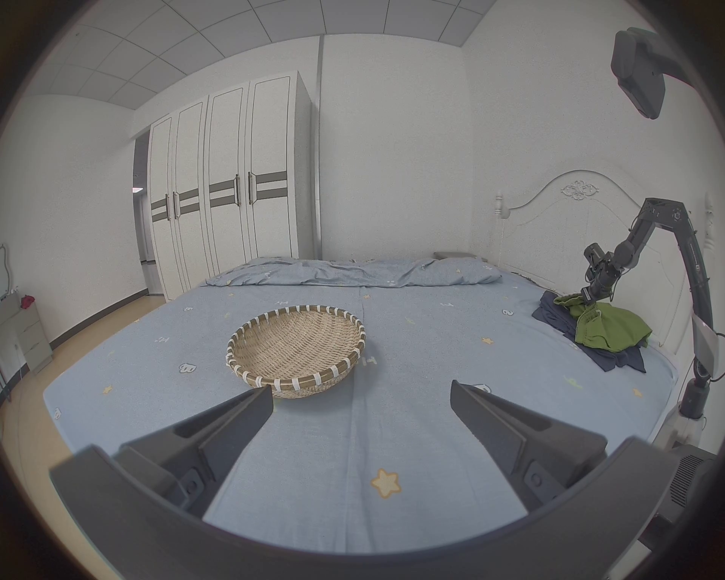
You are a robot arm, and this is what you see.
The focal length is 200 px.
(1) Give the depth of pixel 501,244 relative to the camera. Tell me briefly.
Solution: Roughly 1.26 metres from the viewpoint.
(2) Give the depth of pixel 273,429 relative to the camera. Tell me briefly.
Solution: Roughly 0.24 metres from the viewpoint.
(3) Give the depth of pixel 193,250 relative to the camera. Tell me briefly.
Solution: Roughly 1.34 metres from the viewpoint.
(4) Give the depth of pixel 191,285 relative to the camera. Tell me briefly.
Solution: Roughly 1.45 metres from the viewpoint.
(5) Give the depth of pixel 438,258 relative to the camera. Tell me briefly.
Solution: Roughly 1.77 metres from the viewpoint.
